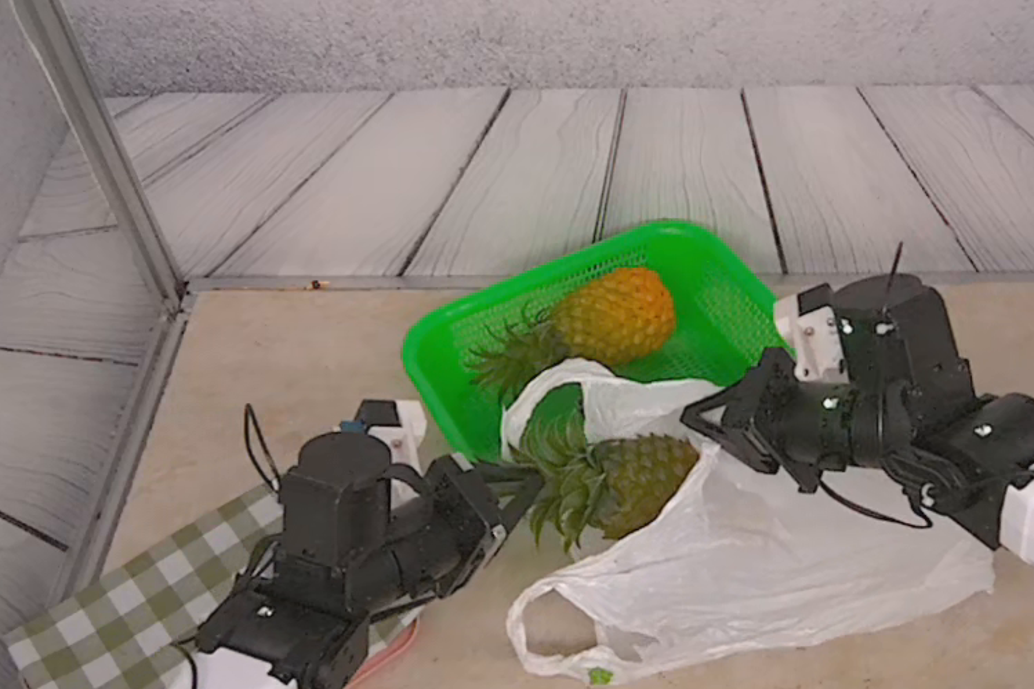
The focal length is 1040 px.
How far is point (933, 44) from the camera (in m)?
1.045
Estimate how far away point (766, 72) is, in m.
1.072
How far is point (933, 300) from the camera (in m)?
0.619
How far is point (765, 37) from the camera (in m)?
1.044
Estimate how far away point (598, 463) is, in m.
0.819
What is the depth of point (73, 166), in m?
1.084
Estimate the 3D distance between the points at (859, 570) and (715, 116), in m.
0.523
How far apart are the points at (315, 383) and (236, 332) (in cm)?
13.6
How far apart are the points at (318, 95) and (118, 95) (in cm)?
20.3
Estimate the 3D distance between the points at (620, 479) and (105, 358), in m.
0.644
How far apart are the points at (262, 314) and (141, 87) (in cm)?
28.4
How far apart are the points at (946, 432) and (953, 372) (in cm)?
4.8
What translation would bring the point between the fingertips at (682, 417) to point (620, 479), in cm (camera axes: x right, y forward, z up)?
-4.7, 2.6, -5.1
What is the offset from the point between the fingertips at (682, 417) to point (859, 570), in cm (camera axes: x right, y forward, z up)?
13.9, 1.3, -12.0
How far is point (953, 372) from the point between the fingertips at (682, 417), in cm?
22.9
